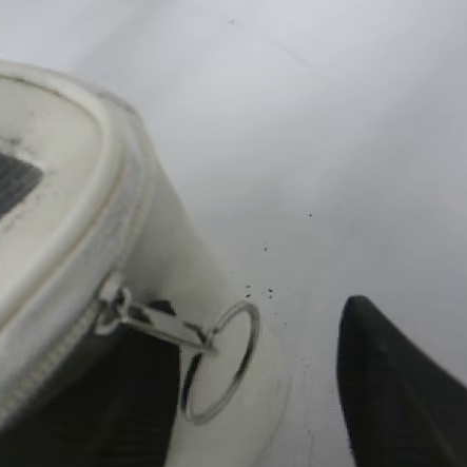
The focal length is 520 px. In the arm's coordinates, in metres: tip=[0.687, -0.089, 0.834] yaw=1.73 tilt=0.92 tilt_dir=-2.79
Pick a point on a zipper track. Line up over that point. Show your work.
Zipper track: pixel (44, 362)
Where the gripper would land: (313, 404)
Offset right in the image ~ -0.024 m
Offset up in the image ~ -0.012 m (measured in the arm's xy plane; from this camera angle, the point appears above the landing spot)
Image right, in the arm's axes = (cos(yaw), sin(yaw)) = (cos(1.73), sin(1.73)) = (-0.159, 0.987)
Image up, in the arm's axes = (-sin(yaw), cos(yaw)) = (-0.987, -0.159)
Move = offset right * image right + offset up * image up = -0.024 * (-0.159, 0.987) + (-0.012) * (-0.987, -0.159) = (0.016, -0.022) m
Goal = tip + move = (0.687, -0.089) + (0.016, -0.022) = (0.703, -0.111) m
Distance to move = sqrt(0.016**2 + (-0.022)**2) = 0.027 m
Lined up already (within 0.02 m)? 0.027 >= 0.02, so no
